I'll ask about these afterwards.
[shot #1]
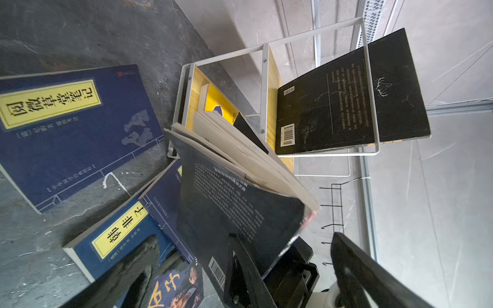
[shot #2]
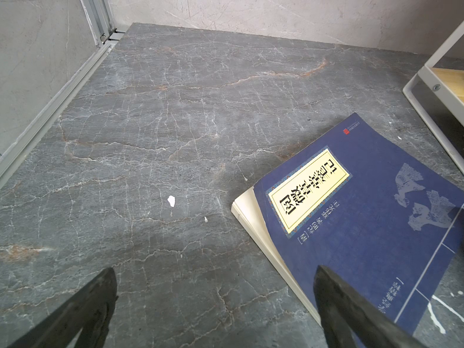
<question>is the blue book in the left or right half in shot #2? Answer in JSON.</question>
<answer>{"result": "right"}</answer>
